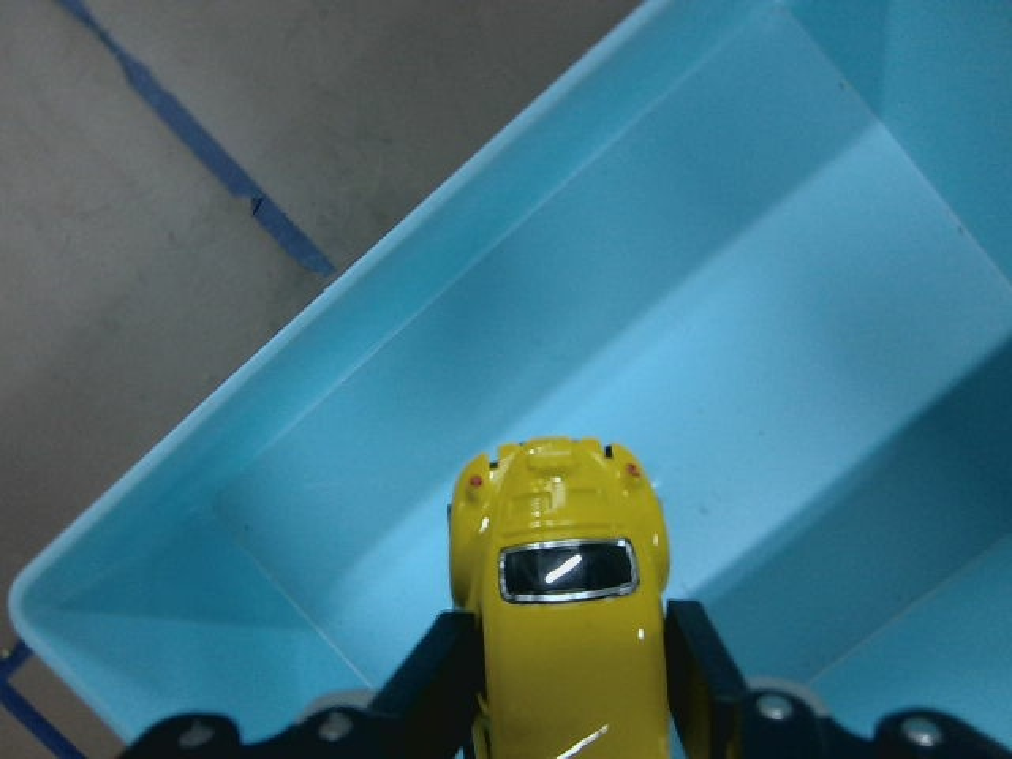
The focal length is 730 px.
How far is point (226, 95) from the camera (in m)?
0.29
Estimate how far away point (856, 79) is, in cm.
26.4
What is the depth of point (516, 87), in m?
0.28
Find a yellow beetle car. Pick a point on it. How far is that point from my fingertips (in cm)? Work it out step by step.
Where the fingertips would meet: at (565, 649), depth ≈ 16.0 cm
Yellow beetle car: at (557, 522), depth ≈ 15.1 cm
Forward = object depth - fingertip depth = 15.1 - 16.0 = -0.9 cm
Right of the fingertips ≈ -0.2 cm
Down from the fingertips ≈ -2.9 cm
Distance = √(forward² + right² + down²) = √((-0.9)² + (-0.2)² + (-2.9)²) = 3.0 cm
